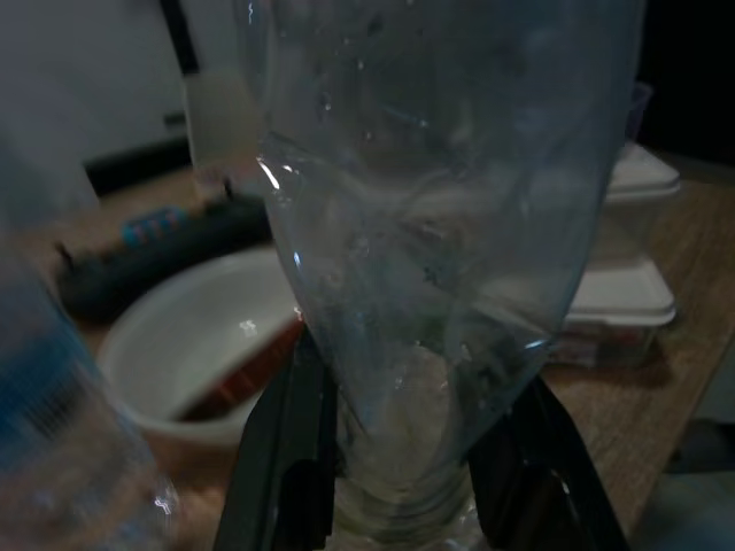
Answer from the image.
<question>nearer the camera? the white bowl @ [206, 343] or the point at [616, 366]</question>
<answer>the point at [616, 366]</answer>
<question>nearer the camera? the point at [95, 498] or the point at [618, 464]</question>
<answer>the point at [95, 498]</answer>
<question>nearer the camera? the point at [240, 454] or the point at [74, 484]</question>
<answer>the point at [240, 454]</answer>
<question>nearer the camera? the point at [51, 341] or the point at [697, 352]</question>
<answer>the point at [51, 341]</answer>
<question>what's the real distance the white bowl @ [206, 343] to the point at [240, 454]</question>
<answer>about 275 mm</answer>
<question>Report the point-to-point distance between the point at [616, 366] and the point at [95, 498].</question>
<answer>about 274 mm</answer>
